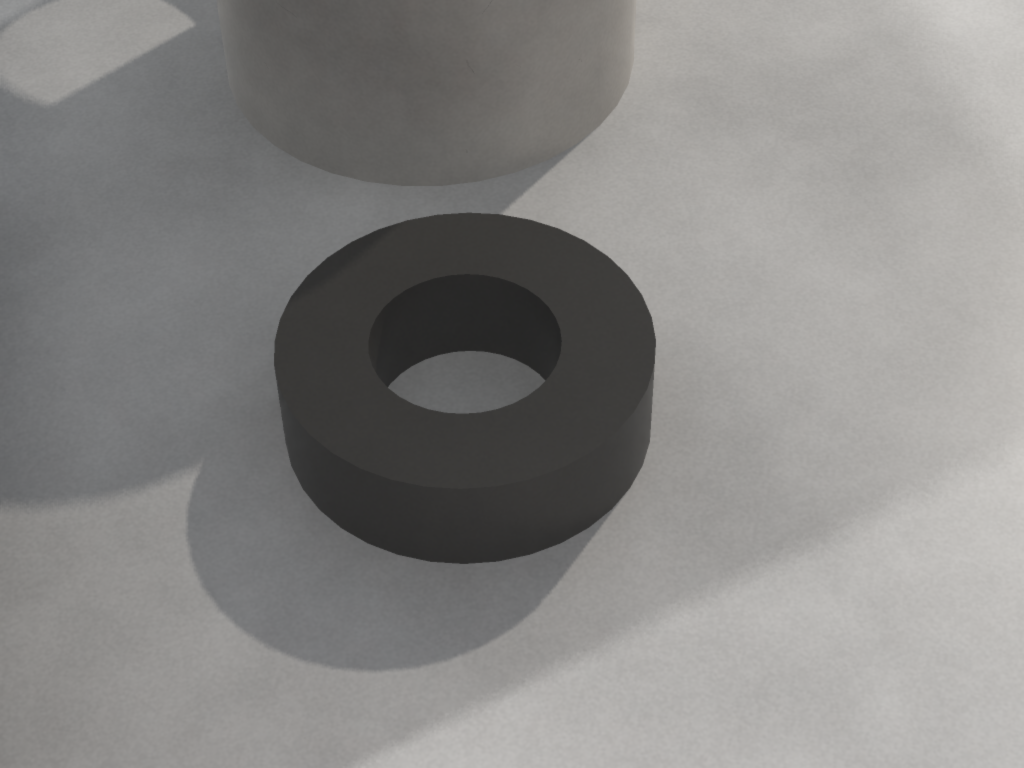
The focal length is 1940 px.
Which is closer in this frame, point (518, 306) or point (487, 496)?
point (487, 496)

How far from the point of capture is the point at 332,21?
0.350m

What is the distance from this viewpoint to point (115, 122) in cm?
39.0

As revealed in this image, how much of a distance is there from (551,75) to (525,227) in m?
0.041

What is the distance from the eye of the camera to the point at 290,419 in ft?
1.028

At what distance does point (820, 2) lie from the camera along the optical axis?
414 millimetres

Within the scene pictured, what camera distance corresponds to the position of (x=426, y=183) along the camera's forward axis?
375 mm

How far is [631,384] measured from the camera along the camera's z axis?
314 millimetres

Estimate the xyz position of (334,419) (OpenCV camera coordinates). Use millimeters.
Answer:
(-28, 6, 309)

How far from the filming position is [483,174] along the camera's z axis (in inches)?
14.78

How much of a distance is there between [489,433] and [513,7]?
0.087 m

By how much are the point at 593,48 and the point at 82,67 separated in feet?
0.358

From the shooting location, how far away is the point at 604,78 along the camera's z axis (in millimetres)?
380

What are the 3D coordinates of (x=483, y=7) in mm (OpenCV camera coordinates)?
(-5, -67, 347)

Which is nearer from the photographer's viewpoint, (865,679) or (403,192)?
(865,679)

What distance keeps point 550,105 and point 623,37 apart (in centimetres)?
2.4

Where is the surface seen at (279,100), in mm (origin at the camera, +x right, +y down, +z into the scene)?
(-45, -55, 373)

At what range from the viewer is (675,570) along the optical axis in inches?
12.28

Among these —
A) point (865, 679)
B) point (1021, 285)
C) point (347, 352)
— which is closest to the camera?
point (865, 679)

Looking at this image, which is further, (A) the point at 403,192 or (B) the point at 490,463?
(A) the point at 403,192

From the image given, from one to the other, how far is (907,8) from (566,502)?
161 millimetres

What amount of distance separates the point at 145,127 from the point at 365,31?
0.204 feet

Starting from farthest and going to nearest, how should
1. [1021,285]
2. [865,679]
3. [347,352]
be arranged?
[1021,285] → [347,352] → [865,679]
